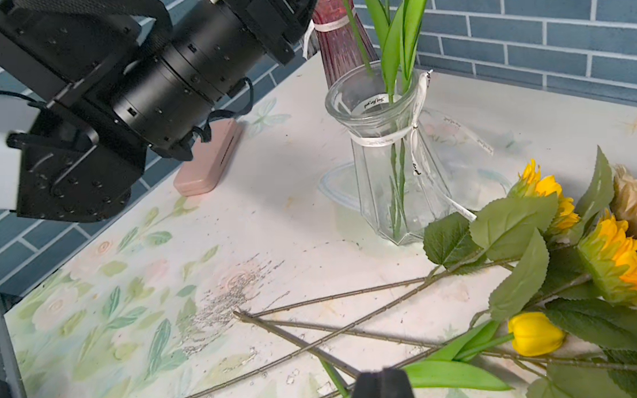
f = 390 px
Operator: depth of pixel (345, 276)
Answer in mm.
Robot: 467
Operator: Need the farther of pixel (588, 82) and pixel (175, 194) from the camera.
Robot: pixel (175, 194)
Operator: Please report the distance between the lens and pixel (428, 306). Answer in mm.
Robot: 405
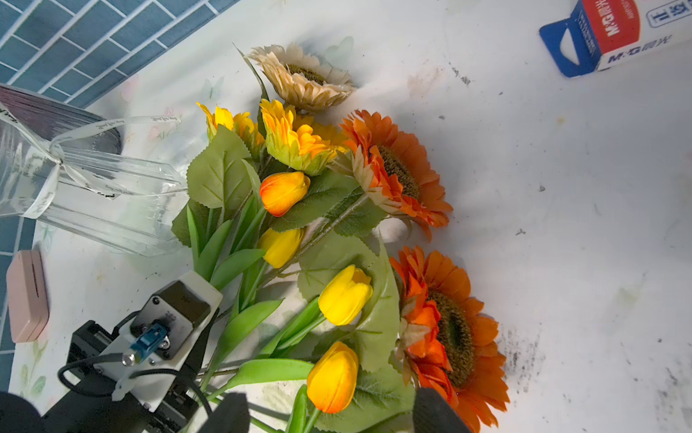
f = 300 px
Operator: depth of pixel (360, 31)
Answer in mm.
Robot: 324
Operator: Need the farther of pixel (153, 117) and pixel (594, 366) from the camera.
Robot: pixel (153, 117)
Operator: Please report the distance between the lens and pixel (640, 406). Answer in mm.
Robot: 180
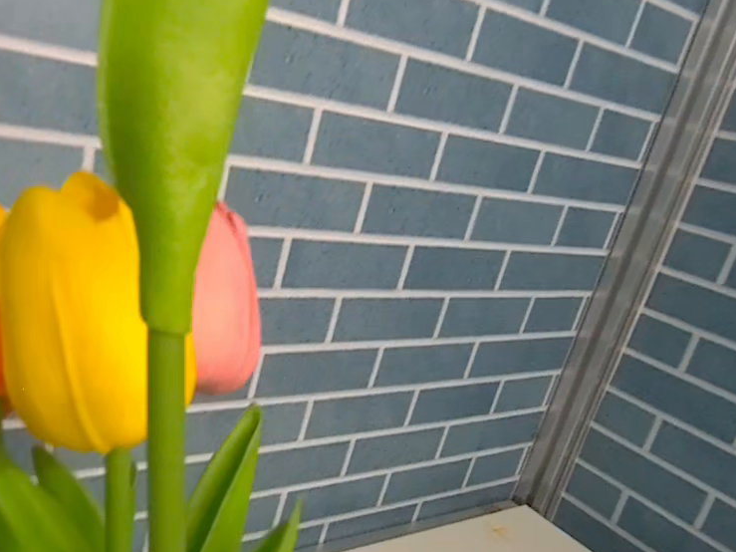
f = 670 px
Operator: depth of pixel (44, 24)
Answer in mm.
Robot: 302
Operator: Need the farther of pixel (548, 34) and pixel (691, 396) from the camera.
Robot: pixel (691, 396)
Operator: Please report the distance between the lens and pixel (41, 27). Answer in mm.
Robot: 302
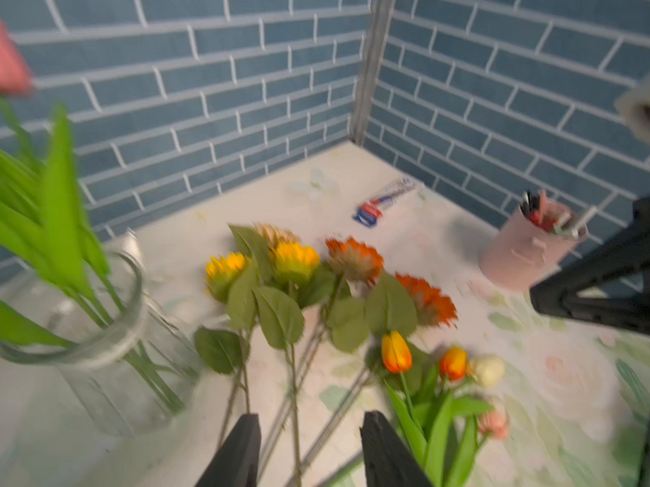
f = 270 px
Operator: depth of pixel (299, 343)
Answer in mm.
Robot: 365
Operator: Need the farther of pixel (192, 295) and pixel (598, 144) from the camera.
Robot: pixel (598, 144)
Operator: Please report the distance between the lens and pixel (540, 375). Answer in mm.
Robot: 388
